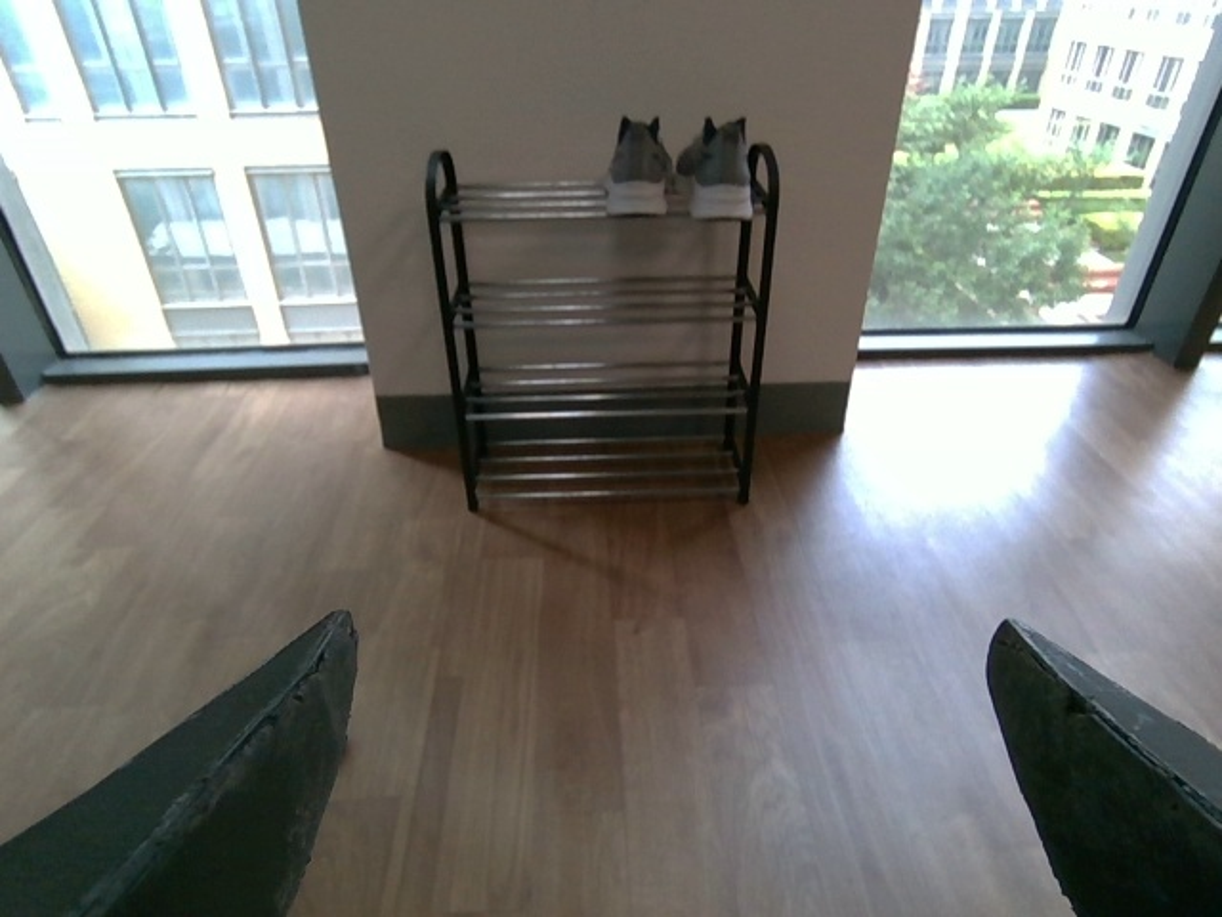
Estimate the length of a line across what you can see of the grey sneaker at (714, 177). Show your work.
Real span ≈ 14.1 cm
Opposite edges: (710, 119), (717, 216)
Apparent span = √((717 − 710)² + (216 − 119)²) = 97 px
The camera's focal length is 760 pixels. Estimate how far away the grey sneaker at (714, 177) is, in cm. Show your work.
Depth = focal length × real span ÷ apparent span = 760 × 14.1 ÷ 97 = 110.5 cm
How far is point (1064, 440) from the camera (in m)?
1.457
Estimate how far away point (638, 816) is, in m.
0.792
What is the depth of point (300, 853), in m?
0.085
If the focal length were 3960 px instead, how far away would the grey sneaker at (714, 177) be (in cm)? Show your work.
Depth = focal length × real span ÷ apparent span = 3960 × 14.1 ÷ 97 = 575.6 cm
